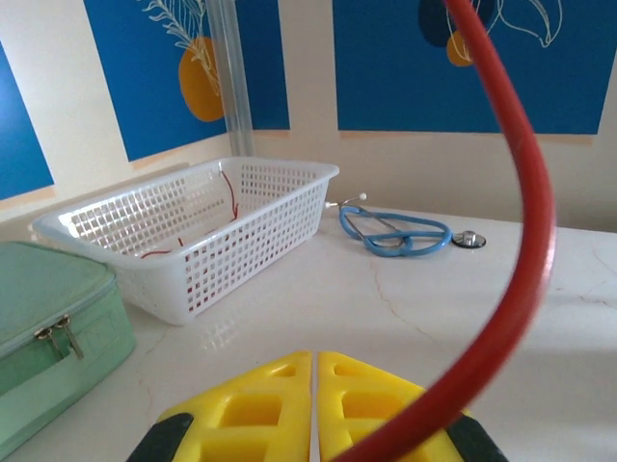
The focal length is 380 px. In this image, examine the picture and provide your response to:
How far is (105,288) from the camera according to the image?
0.34 m

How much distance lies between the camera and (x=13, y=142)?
48.8 cm

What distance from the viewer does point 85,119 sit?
0.56 m

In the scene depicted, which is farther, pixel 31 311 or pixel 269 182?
pixel 269 182

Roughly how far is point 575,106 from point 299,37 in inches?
18.61

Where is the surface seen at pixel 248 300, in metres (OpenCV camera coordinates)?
(-0.072, 0.084, 0.451)

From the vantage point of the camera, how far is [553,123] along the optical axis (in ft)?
1.85

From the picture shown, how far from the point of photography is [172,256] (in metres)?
0.34

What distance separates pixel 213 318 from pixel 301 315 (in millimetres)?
100

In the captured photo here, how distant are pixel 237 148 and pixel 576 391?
2.405 feet

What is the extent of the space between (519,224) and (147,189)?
0.57 metres

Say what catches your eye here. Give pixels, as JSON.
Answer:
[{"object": "red cable", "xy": [525, 242]}]

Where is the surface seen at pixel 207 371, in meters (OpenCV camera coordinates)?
(-0.095, 0.131, 0.353)

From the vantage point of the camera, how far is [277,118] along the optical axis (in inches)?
31.44

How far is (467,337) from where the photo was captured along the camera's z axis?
1.193ft

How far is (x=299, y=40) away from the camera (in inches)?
27.95

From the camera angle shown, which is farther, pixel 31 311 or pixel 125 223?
pixel 125 223

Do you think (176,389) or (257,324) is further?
(257,324)
